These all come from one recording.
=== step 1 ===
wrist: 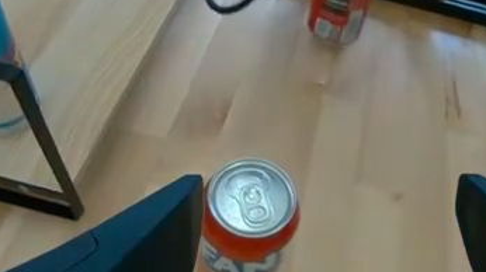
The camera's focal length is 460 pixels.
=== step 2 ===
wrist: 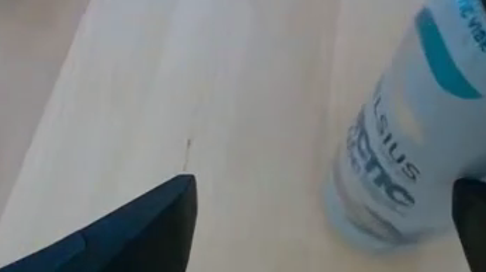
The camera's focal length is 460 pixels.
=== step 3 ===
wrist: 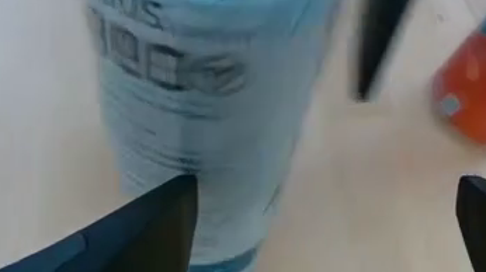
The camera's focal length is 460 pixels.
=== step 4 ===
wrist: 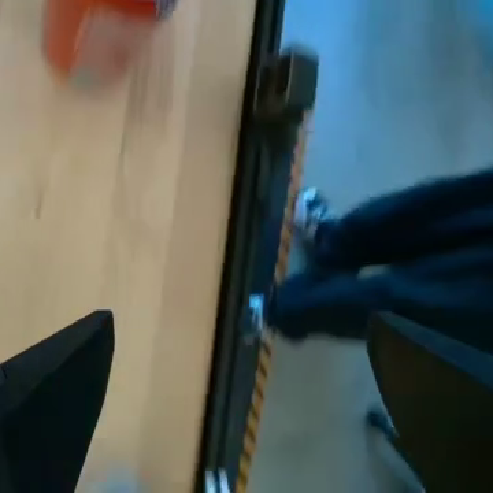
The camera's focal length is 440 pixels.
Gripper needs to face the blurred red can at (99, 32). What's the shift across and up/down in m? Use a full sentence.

To aim the arm at the blurred red can at (99, 32), jog it 0.065 m left and 0.086 m up.

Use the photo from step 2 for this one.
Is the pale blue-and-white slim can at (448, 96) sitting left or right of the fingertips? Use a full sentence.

Relative to the end effector, the pale blue-and-white slim can at (448, 96) falls on the right.

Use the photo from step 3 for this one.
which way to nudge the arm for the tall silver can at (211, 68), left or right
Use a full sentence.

To grasp the tall silver can at (211, 68), the jaws have to slide left.

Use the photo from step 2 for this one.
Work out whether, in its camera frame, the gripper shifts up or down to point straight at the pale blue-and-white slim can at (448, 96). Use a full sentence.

To line up on the pale blue-and-white slim can at (448, 96), the camera view shows the gripper should go up.

